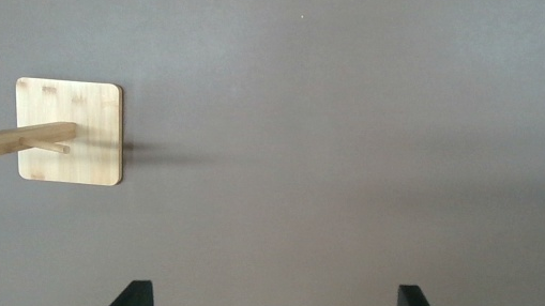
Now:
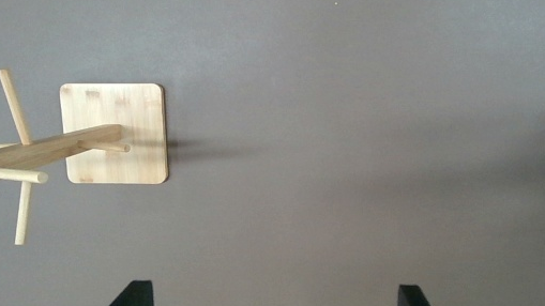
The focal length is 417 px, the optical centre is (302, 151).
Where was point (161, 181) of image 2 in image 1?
[113, 183]
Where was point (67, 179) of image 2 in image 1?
[18, 174]
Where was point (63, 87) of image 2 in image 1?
[20, 80]
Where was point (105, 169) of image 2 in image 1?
[57, 167]
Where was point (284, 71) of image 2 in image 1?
[245, 80]
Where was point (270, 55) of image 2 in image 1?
[232, 63]
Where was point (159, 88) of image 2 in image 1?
[117, 89]
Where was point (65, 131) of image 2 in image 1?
[18, 125]
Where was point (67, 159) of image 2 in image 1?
[19, 154]
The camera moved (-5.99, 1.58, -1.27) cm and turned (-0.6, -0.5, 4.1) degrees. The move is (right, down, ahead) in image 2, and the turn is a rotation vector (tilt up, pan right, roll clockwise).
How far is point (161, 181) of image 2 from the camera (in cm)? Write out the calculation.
In image 1: (113, 183)
Lens distortion: small
With the camera's turn undone = (113, 183) rotated by (0.6, 0.5, -4.1) degrees = (120, 192)
Shift in x = 120 - 161 = -41 px
Pixels from centre = 120 - 302 = -182 px
Depth = (focal length * move right - pixels from centre * move ahead) / shift = (417 * (-5.99) - (-182) * (-1.27)) / (-41) = (-2497.83 - 231.14) / (-41) = -2728.97 / (-41) = 66.6 cm
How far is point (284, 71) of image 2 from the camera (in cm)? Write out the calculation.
In image 1: (245, 80)
Lens distortion: small
With the camera's turn undone = (245, 80) rotated by (0.6, 0.5, -4.1) degrees = (244, 80)
Shift in x = 244 - 284 = -40 px
Pixels from centre = 244 - 302 = -58 px
Depth = (focal length * move right - pixels from centre * move ahead) / shift = (417 * (-5.99) - (-58) * (-1.27)) / (-40) = (-2497.83 - 73.66) / (-40) = -2571.49 / (-40) = 64.3 cm
